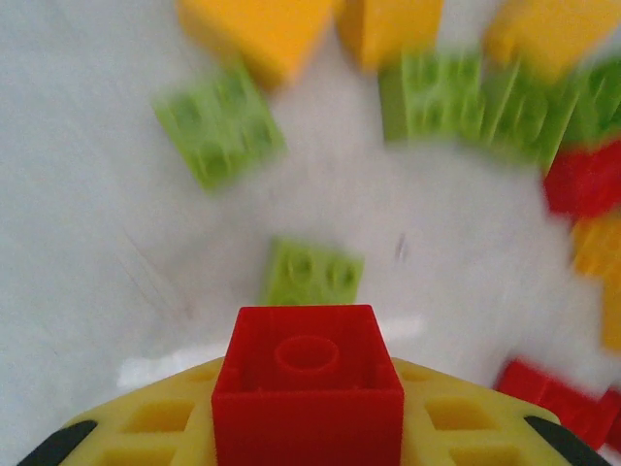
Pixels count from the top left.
Once the image is turned upside down by a half-turn rotation, is the red lego @ (301,393) on the left or right of the square green brick @ (430,96)?
Options: right | left
right
If a finger tracing straight across the picture must touch the red lego @ (301,393) before the square green brick @ (430,96), does it start from the left or right?
Options: left | right
left
With one ping from a sonar on the camera, would it pick up the echo off the square green brick @ (430,96) after the one off the red lego @ (301,393)?
Options: yes | no
yes
Which wording, closer to or farther from, turns 'the green lego @ (218,121) is ___ the lens than the red lego @ (301,393)' into an incorrect statement?
Options: closer to | farther from
closer to
